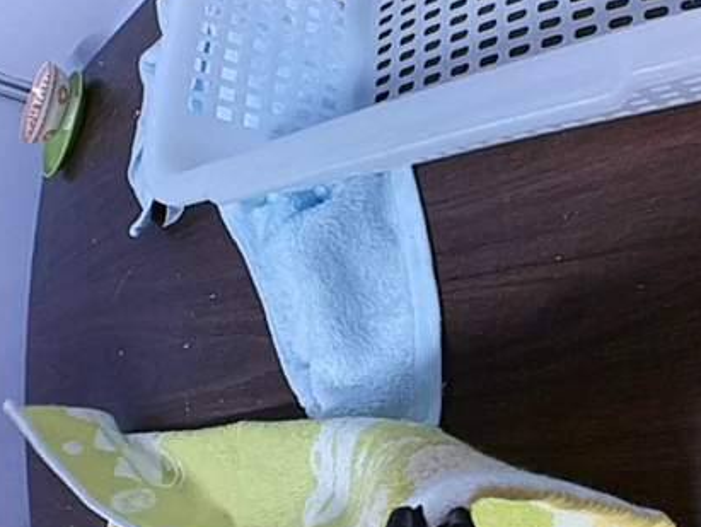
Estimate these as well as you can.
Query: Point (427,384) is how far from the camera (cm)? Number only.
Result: 24.7
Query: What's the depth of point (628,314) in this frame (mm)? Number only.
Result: 193
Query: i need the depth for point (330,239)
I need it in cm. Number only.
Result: 26.3
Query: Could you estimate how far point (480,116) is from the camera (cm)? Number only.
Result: 12.7
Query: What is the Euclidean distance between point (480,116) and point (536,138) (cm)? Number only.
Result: 11.7
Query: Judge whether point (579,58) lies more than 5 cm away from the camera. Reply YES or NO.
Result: YES
